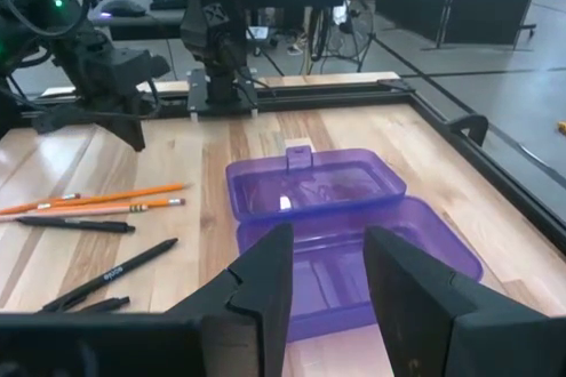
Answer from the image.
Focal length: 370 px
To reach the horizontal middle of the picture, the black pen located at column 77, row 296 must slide right.
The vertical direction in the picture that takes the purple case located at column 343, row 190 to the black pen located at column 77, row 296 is down.
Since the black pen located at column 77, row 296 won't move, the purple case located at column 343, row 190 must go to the left in the image to meet it.
